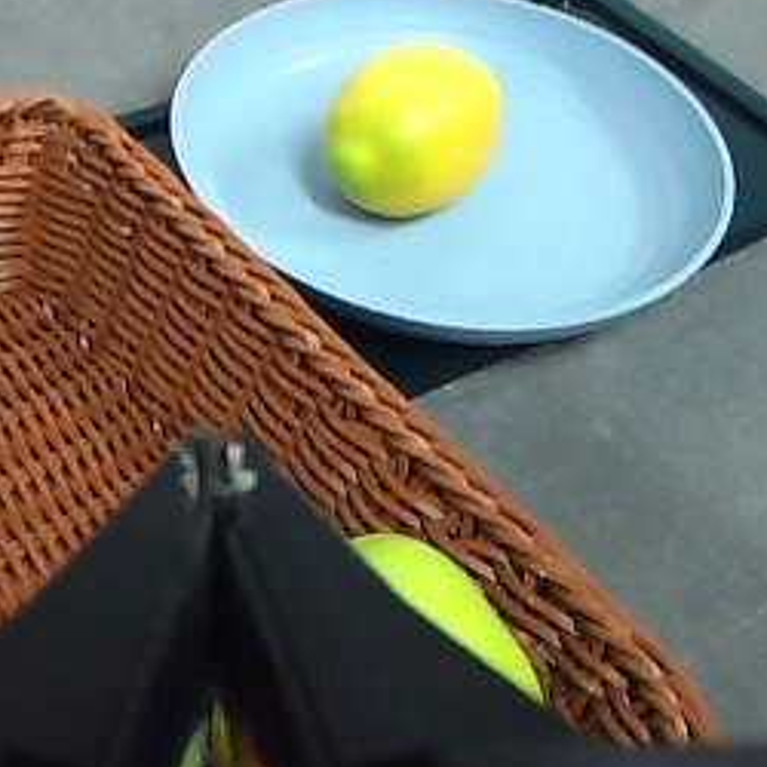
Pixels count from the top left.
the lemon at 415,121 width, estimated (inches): 2.7
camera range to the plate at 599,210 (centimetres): 51.1
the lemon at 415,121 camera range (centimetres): 47.1
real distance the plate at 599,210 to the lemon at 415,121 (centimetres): 8.9
